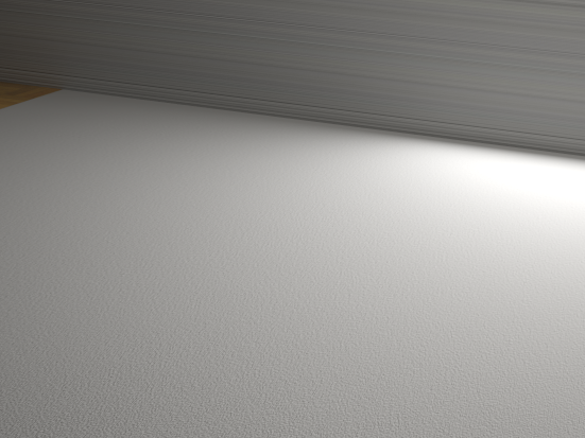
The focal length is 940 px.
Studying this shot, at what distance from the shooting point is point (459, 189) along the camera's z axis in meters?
4.61

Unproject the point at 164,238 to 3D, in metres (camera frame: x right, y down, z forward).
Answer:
(-0.50, 0.07, 3.82)

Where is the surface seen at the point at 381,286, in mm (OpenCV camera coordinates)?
(325, 243, 3449)

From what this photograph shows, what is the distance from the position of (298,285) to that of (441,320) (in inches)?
21.2

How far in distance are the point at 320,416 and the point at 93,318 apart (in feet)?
2.93

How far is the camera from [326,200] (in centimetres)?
435

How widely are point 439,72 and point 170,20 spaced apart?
68.7 inches

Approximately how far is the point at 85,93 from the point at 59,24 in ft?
1.58

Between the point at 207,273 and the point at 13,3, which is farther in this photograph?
the point at 13,3

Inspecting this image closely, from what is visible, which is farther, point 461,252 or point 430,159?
point 430,159

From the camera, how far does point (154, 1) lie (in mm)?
5905

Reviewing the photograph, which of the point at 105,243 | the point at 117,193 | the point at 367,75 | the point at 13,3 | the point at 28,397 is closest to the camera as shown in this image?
the point at 28,397

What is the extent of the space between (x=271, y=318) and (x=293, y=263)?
0.48 m

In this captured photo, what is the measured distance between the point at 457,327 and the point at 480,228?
101cm

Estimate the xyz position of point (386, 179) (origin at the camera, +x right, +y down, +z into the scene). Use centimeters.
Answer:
(47, -20, 471)

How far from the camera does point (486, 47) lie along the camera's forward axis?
532cm

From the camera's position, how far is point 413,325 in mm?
3164

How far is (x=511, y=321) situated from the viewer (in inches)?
126

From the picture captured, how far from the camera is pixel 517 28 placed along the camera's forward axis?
5226 millimetres

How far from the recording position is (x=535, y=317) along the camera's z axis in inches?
128

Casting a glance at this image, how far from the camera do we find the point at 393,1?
5.41 metres

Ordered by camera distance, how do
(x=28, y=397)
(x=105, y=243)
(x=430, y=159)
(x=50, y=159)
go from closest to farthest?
(x=28, y=397) → (x=105, y=243) → (x=50, y=159) → (x=430, y=159)

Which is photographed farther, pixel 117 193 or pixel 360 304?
pixel 117 193
